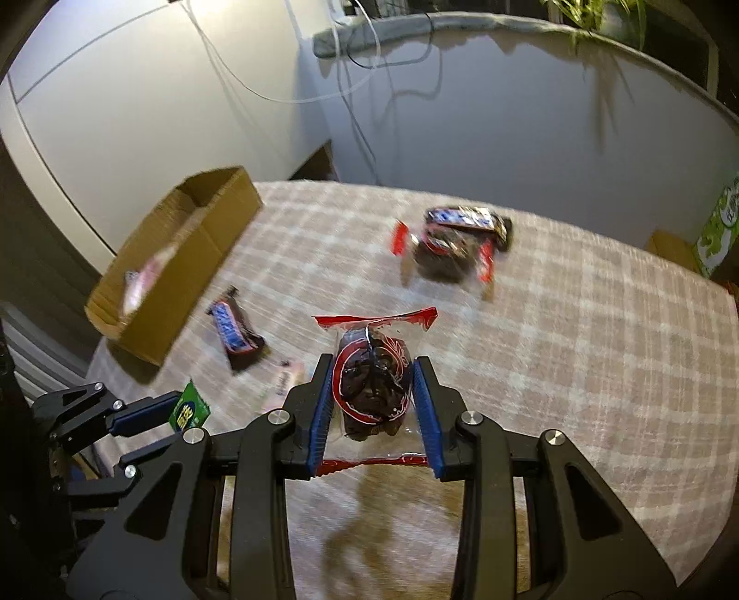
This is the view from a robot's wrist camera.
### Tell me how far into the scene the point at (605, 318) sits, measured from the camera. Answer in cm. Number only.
17.0

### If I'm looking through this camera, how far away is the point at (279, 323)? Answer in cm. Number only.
23.7

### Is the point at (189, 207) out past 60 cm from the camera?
no

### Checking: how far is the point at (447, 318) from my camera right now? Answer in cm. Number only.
20.7

